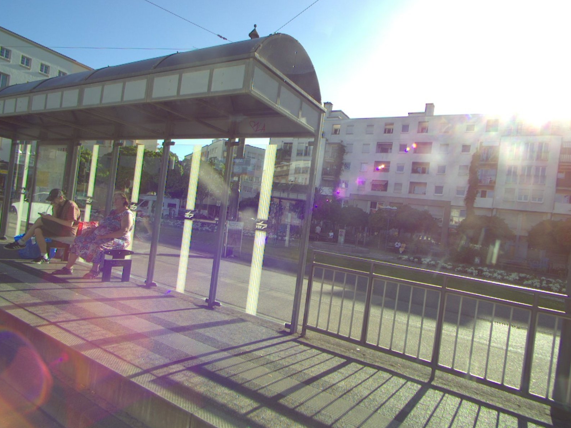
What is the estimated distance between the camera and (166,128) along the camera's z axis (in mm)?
5428

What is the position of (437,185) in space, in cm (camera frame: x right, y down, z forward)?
(2116, -379, 4894)

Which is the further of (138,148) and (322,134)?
(138,148)

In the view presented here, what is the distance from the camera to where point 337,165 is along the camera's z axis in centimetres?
5639

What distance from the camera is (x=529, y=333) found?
6.85 meters

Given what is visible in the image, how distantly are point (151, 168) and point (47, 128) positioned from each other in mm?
39357

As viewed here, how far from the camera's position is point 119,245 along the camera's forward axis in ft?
17.8

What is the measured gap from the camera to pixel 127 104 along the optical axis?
3828 millimetres

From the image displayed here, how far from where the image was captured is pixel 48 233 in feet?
19.3

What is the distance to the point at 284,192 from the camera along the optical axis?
34.7 meters

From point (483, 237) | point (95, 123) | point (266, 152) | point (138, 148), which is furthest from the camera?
point (483, 237)

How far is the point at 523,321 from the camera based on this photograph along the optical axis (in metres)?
8.10

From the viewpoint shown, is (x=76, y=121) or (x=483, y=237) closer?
(x=76, y=121)

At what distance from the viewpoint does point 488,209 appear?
150 feet

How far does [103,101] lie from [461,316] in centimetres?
793

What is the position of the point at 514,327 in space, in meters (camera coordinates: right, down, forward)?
(4.93, 2.36, 7.49)

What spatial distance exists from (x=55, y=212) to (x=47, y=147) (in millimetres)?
1977

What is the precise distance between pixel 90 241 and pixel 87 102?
205cm

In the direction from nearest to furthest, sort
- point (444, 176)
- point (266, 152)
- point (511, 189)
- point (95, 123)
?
point (266, 152)
point (95, 123)
point (511, 189)
point (444, 176)

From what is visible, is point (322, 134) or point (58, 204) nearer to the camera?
point (322, 134)

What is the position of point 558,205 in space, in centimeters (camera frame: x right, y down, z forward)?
(3215, -95, 4136)

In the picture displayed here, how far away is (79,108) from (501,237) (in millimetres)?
37105

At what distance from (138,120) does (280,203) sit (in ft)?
96.1
